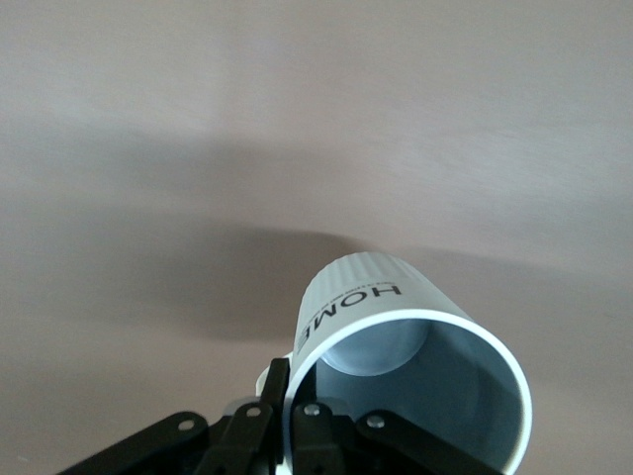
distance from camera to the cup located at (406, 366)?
20.5 centimeters or so.
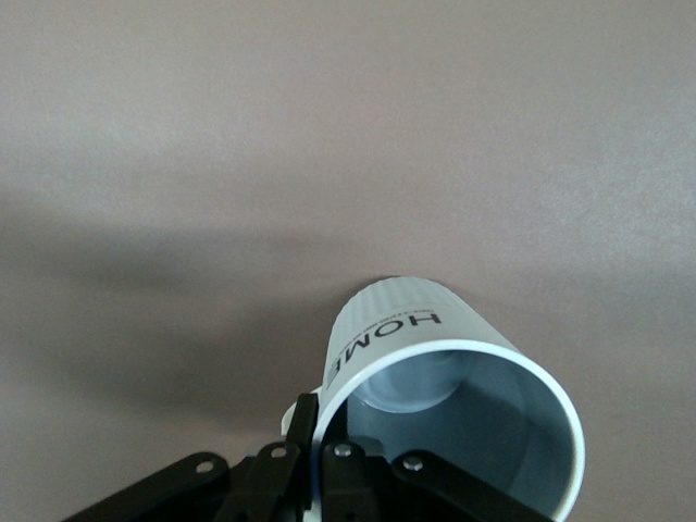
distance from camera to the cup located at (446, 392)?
21.1 centimeters or so.
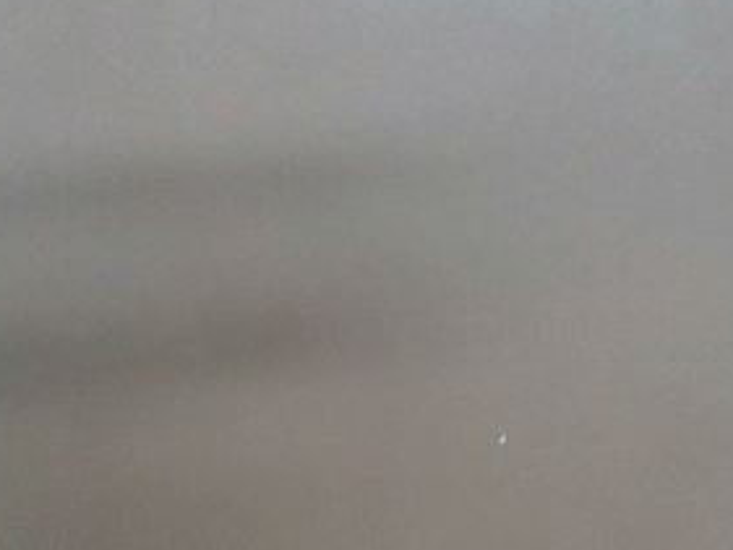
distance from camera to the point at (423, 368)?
64.2 centimeters or so.
